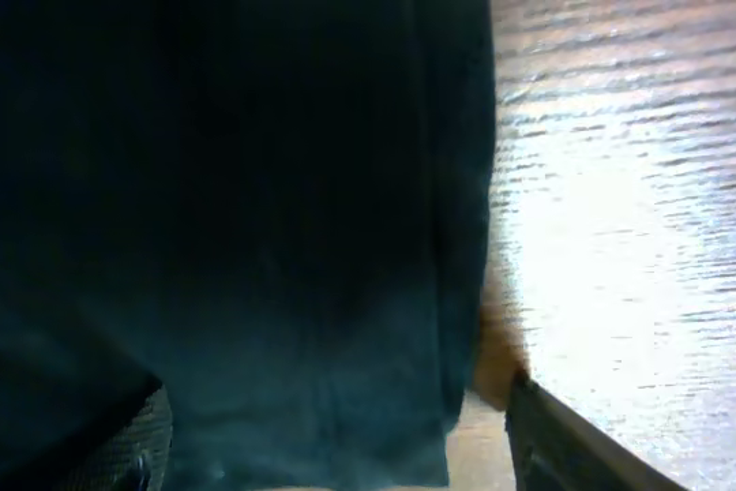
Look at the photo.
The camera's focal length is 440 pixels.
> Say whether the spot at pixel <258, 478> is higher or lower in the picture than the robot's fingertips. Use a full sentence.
The spot at pixel <258, 478> is lower in the picture.
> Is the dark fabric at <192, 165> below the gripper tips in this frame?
No.
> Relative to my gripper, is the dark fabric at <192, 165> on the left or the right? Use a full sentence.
Compared with the jaws, the dark fabric at <192, 165> is off to the left.
